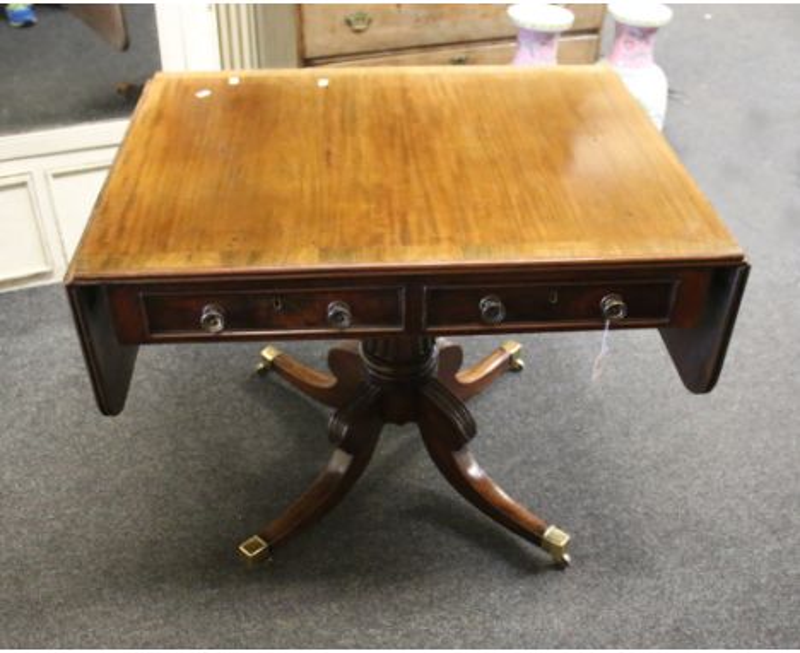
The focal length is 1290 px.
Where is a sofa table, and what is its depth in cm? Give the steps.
Pixel: (400, 247)
Edge pixels: (82, 247), (739, 247)
Apparent size = 739 - 82 = 657 px
True size ≈ 94.0 cm
Depth = focal length · true size / apparent size = 1290 · 94.0 / 657 = 184.6 cm
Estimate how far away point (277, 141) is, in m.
1.98
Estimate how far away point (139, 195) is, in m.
1.85
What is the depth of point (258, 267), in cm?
173.2
